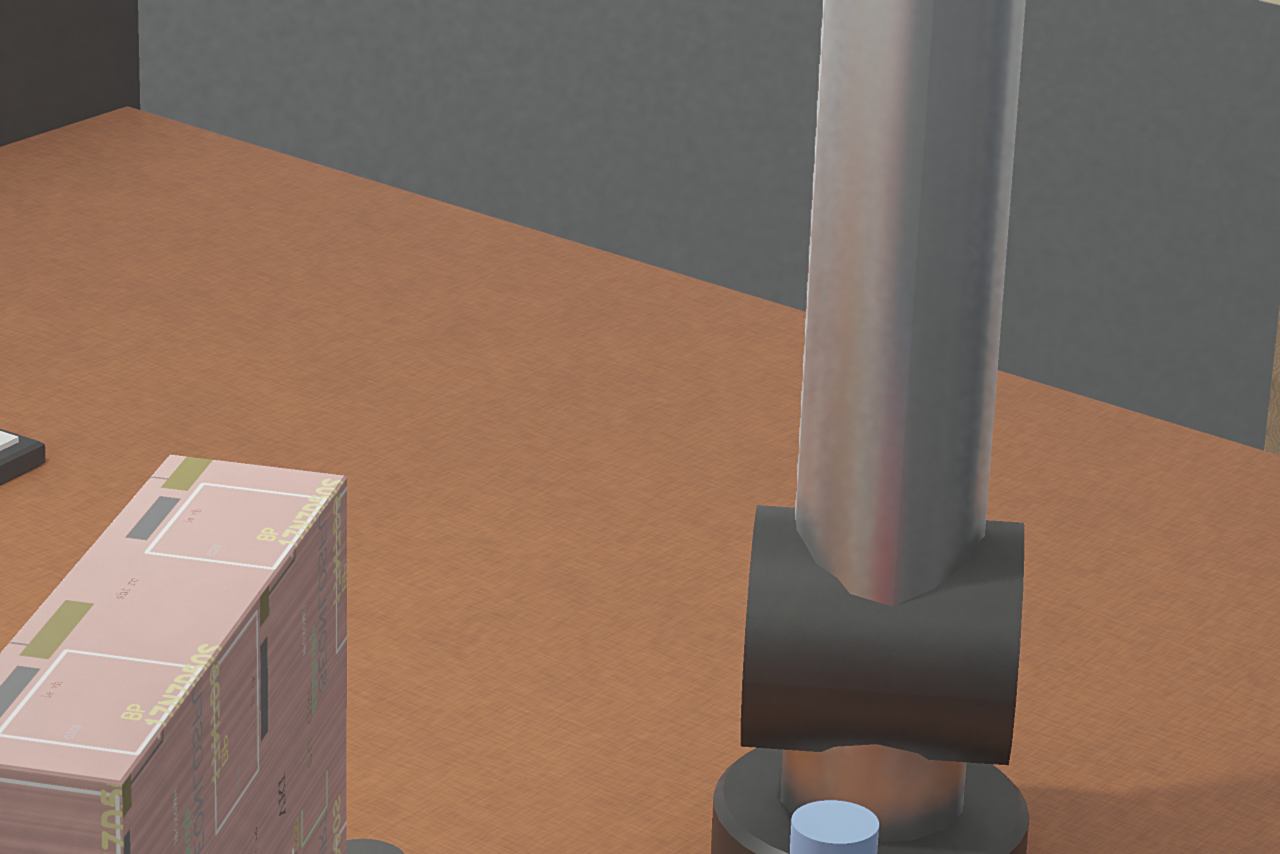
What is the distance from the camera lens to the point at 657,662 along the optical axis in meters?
1.709

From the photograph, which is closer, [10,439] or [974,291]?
[974,291]

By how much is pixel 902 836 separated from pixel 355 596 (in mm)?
374

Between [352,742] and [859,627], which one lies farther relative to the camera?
[352,742]

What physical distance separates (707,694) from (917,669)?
248mm

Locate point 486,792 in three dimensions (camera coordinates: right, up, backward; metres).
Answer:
(-0.066, -0.158, -1.589)

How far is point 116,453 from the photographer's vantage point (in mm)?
1908

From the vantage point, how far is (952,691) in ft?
4.748

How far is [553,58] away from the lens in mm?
5662

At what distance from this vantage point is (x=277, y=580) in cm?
105.3

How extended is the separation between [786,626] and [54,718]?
52.8 cm

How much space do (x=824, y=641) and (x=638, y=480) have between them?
46.1 cm

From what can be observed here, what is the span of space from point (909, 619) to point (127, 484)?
0.564m

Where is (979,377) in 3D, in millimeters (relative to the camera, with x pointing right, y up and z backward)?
(132, 19, -1426)

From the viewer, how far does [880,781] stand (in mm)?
1479

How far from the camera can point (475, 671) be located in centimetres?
169.4

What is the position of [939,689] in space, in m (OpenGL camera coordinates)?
(0.118, -0.103, -1.447)

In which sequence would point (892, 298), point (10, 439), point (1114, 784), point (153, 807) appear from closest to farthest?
point (153, 807), point (892, 298), point (1114, 784), point (10, 439)

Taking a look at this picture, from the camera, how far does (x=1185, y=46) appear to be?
582.9cm

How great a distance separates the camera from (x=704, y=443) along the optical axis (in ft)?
6.384

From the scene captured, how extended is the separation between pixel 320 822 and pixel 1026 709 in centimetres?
61.2

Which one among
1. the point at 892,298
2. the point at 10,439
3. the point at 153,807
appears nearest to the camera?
the point at 153,807
